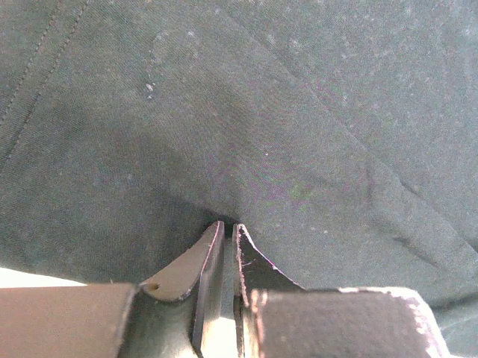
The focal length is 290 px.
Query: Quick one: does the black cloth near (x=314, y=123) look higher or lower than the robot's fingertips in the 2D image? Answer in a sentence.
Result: In the 2D image, the black cloth near (x=314, y=123) appears higher than the robot's fingertips.
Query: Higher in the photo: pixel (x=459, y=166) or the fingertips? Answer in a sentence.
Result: Pixel (x=459, y=166) is higher in the photo.
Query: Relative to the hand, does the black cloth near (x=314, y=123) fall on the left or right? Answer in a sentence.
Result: In this image, the black cloth near (x=314, y=123) sits on the gripper's right.
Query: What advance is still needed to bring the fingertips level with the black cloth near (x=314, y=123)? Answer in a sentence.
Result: The fingertips would draw even with the black cloth near (x=314, y=123) after a forward move of 1.6 inches.
